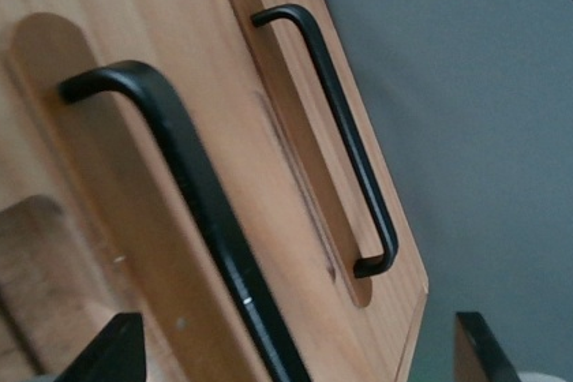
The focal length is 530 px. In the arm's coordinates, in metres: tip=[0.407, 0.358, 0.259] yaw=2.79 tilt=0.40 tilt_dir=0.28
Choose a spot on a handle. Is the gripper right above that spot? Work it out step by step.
Handle: at (134, 79)
Spot straight below the gripper: (434, 86)
Gap right in the picture: about -0.046 m
Gap up in the picture: about 0.070 m
Picture right, in the arm's axes = (cos(yaw), sin(yaw)) = (cos(2.79), sin(2.79)) = (-0.939, 0.344)
Picture up, in the arm's axes = (-sin(yaw), cos(yaw)) = (-0.344, -0.939)
Move = gap right * picture right + gap up * picture up = -0.046 * (-0.939, 0.344) + 0.070 * (-0.344, -0.939) = (0.019, -0.082) m
Target = tip + move = (0.407, 0.358) + (0.019, -0.082) = (0.426, 0.276) m
Length of the move = sqrt(0.019^2 + (-0.082)^2) = 0.084 m
Lined up (within 0.02 m)? 0.084 >= 0.02, so no
